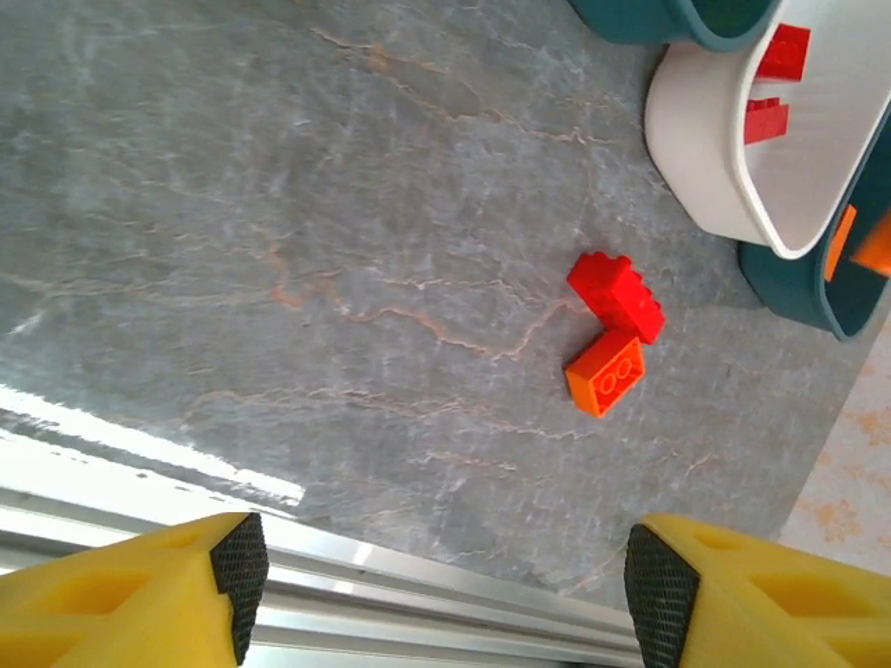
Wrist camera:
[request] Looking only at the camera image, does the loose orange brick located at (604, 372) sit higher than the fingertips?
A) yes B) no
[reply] A
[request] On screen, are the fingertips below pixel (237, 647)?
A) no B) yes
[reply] A
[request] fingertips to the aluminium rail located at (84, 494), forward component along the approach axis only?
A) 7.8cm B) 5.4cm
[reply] A
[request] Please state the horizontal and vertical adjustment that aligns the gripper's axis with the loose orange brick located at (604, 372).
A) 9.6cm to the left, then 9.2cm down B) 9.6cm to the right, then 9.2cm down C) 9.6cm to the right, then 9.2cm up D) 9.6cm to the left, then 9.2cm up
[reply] B
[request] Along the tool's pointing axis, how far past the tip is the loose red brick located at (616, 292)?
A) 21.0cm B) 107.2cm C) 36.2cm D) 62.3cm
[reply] A
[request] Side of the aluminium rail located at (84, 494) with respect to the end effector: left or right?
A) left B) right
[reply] A
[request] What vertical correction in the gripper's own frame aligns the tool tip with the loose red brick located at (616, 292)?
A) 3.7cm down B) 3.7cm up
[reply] A
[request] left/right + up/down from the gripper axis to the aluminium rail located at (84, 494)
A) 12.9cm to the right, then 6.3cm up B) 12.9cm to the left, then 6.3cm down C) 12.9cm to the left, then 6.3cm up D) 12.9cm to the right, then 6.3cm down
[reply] B
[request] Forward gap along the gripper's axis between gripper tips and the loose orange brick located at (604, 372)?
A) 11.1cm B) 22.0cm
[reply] B
